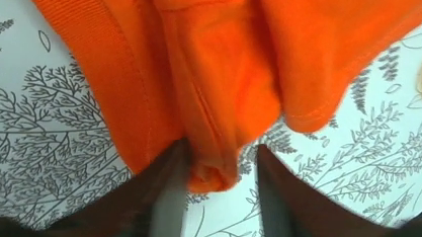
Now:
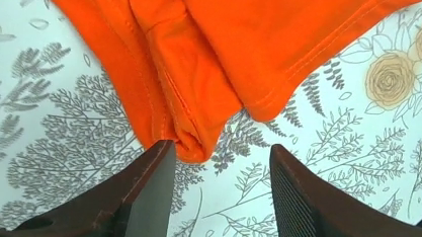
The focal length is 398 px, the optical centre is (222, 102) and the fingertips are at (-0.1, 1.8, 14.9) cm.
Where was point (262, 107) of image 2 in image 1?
[311, 118]
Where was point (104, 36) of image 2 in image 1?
[82, 8]
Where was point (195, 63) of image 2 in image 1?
[237, 62]
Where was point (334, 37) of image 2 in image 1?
[411, 20]
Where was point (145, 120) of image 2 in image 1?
[136, 131]
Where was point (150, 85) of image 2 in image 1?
[151, 85]
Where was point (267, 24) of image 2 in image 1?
[353, 7]
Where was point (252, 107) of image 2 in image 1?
[298, 119]
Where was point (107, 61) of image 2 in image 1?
[84, 48]
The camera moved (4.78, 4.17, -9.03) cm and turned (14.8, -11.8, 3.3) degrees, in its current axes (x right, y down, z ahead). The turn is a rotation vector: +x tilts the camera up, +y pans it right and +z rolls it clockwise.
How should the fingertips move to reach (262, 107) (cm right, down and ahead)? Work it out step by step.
Same point in image 1: (311, 118)
Lens distortion: small
Without the rotation = (311, 118) rotated by (-14.8, 11.8, -3.3) degrees = (414, 222)
Disparity in x = 414 - 262 = 152 px
Pixels from centre = 414 - 222 = 192 px
Depth = (focal length * move right - pixels from centre * move ahead) / disparity = (398 * 4.78 - 192 * (-9.03)) / 152 = (1902.44 - (-1733.76)) / 152 = 3636.2 / 152 = 23.9 cm
Right of the camera = (x - centre x) * depth / focal length = (262 - 222) * 23.9 / 398 = 2.4 cm
Down from the camera = (y - centre y) * depth / focal length = (107 - 102) * 23.9 / 398 = 0.3 cm
From the fingertips = (right, down, depth) - fingertips = (2.4, 0.3, 23.9) - (-0.1, 1.8, 14.9) = (2.5, -1.5, 9.0) cm
If I closed now, would that point be between the fingertips? no
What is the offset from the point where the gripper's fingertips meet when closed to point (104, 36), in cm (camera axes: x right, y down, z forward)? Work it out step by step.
Same point in image 1: (82, 8)
Lens distortion: small
Without the rotation = (82, 8) rotated by (-14.8, 11.8, -3.3) degrees = (170, 120)
Disparity in y = 120 - 36 = 84 px
Pixels from centre = 120 - 102 = 18 px
Depth = (focal length * move down - pixels from centre * move ahead) / disparity = (398 * 4.17 - 18 * (-9.03)) / 84 = (1659.66 - (-162.54)) / 84 = 1822.2 / 84 = 21.7 cm
Right of the camera = (x - centre x) * depth / focal length = (104 - 222) * 21.7 / 398 = -6.4 cm
Down from the camera = (y - centre y) * depth / focal length = (36 - 102) * 21.7 / 398 = -3.6 cm
From the fingertips = (right, down, depth) - fingertips = (-6.4, -3.6, 21.7) - (-0.1, 1.8, 14.9) = (-6.3, -5.4, 6.8) cm
If I closed now, would that point be between the fingertips? no
